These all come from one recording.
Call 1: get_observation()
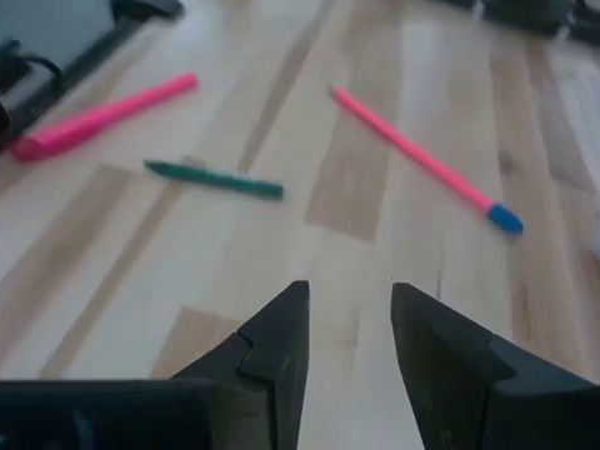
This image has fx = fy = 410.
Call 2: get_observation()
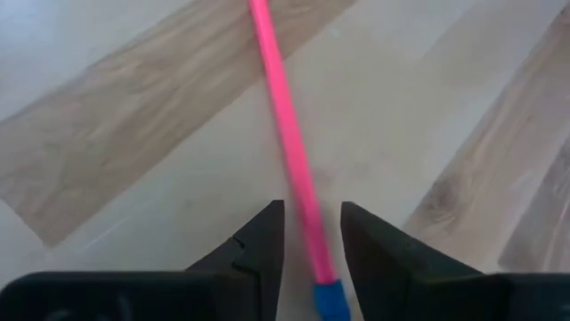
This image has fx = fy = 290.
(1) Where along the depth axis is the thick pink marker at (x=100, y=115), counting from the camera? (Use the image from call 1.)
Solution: The picture puts the thick pink marker at (x=100, y=115) at a depth of 27.2 cm.
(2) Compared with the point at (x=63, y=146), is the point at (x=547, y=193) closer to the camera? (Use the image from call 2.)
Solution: no
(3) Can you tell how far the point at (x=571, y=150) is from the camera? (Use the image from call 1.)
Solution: The camera sees the point at (x=571, y=150) at a depth of 34.6 cm.
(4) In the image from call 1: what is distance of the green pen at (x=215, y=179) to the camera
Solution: In camera coordinates, the green pen at (x=215, y=179) has a depth of 25.8 cm.
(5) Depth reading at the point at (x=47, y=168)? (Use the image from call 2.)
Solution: In camera coordinates, the point at (x=47, y=168) has a depth of 10.0 cm.
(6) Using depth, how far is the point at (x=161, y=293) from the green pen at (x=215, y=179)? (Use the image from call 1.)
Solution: The real-world distance between the point at (x=161, y=293) and the green pen at (x=215, y=179) is approximately 8.2 cm.
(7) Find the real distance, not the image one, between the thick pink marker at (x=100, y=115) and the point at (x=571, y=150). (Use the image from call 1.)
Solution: From the thick pink marker at (x=100, y=115) to the point at (x=571, y=150) it is 37.7 cm.
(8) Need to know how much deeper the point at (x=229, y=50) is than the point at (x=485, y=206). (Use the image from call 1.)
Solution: With the point at (x=485, y=206) set to zero depth, the point at (x=229, y=50) sits at 8.0 cm.
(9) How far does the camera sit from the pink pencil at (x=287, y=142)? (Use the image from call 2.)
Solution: Measured from the camera, the pink pencil at (x=287, y=142) is 11.9 cm away.
